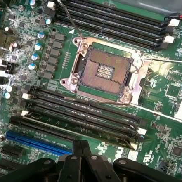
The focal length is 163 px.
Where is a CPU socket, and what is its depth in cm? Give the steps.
Position in the image: (105, 72)
Edges: (84, 65), (126, 77)
Apparent span = √((126 - 84)² + (77 - 65)²) = 44 px
True span ≈ 5.7 cm
Depth = focal length × true span / apparent span = 163 × 5.7 / 44 = 21.1 cm
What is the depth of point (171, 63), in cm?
20.8
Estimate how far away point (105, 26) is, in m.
0.207
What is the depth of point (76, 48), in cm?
21.3
